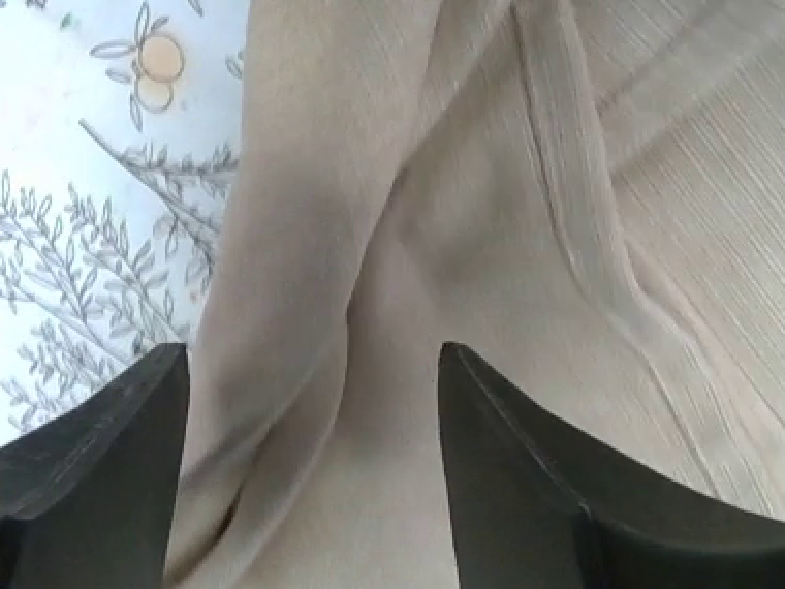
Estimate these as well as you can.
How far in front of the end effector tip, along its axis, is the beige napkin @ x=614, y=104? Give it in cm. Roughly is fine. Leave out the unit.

3

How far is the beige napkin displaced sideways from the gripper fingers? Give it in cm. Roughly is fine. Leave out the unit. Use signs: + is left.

-5

